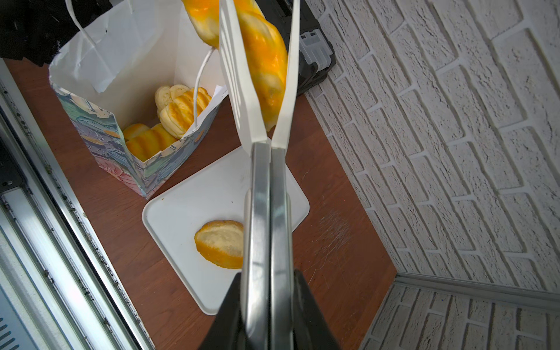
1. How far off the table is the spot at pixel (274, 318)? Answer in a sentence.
Its height is 43.0 cm.
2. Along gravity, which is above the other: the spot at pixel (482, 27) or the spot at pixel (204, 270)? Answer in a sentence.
The spot at pixel (482, 27) is higher.
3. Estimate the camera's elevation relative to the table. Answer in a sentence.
It's 48.6 cm up.
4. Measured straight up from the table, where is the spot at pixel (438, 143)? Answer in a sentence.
It's 29.0 cm up.
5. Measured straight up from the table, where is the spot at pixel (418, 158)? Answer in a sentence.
It's 23.6 cm up.
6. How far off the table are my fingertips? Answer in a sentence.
I'd estimate 39.4 cm.
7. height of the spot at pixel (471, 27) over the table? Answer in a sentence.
It's 42.0 cm up.
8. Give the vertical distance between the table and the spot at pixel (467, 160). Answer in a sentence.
It's 32.5 cm up.
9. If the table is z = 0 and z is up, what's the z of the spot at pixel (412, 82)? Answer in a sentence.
It's 29.9 cm up.
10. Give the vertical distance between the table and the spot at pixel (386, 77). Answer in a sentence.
Its height is 25.3 cm.
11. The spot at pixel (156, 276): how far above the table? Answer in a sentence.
It's 0.0 cm up.
